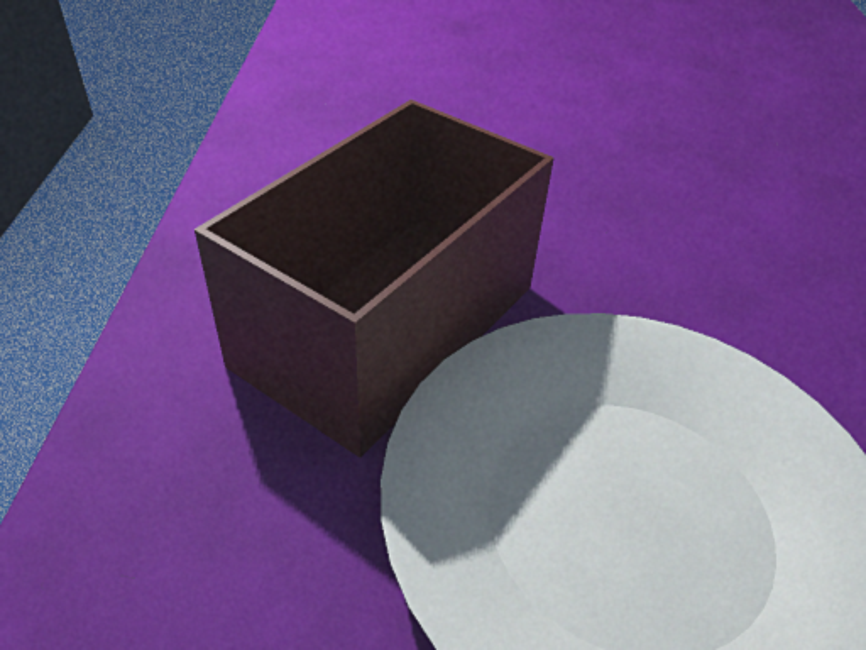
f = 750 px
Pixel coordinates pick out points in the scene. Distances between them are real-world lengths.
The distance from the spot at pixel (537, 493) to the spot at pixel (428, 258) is 10 cm.
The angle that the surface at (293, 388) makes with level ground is 90 degrees.
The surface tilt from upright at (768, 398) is 66 degrees.
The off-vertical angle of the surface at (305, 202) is 0 degrees.
